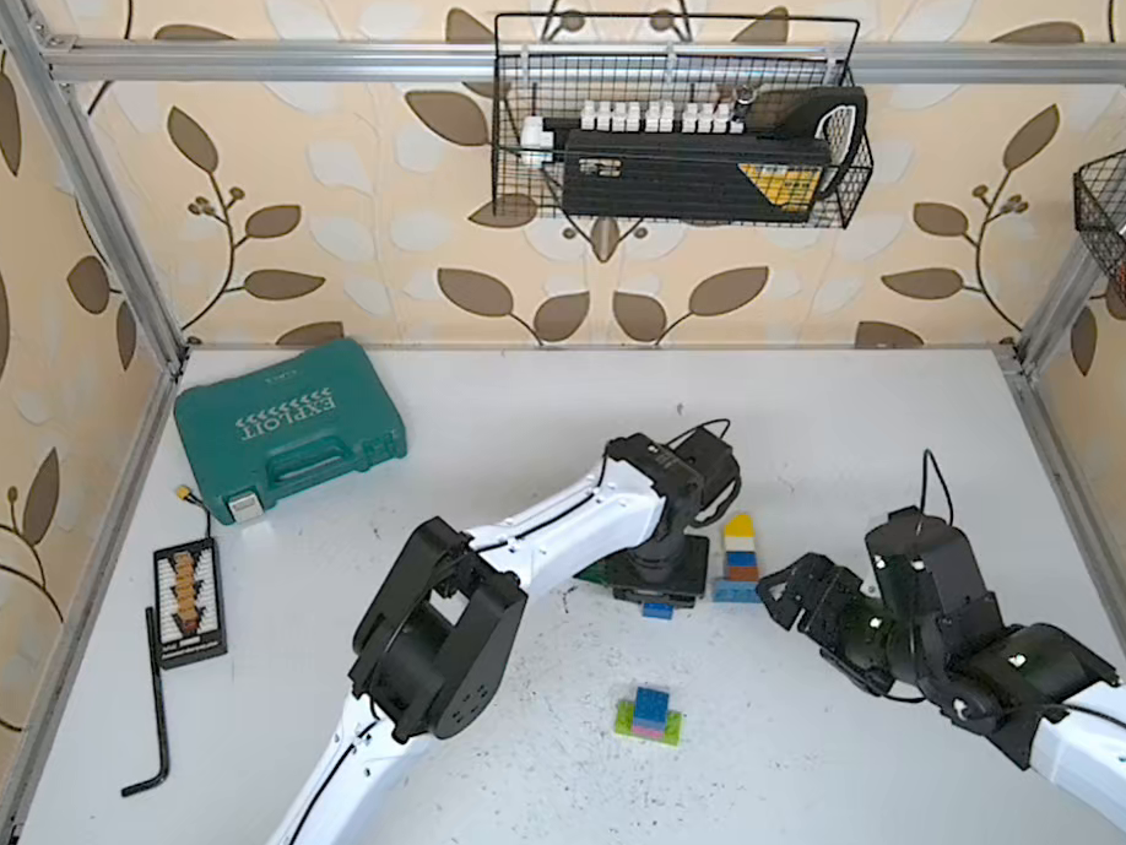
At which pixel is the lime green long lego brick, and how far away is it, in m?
(674, 735), 0.894 m
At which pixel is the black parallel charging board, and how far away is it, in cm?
(195, 604), 97.0 cm
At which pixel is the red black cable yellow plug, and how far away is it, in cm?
(209, 534), 103.6 cm
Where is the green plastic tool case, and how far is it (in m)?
(264, 439), 1.073 m
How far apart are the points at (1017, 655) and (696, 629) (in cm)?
42.6
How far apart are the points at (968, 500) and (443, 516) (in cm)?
62.2
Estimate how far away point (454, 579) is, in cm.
63.6
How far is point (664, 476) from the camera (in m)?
0.735
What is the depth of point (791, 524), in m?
1.065
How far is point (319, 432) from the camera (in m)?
1.077
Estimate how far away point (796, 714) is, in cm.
91.0
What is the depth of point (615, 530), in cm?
69.5
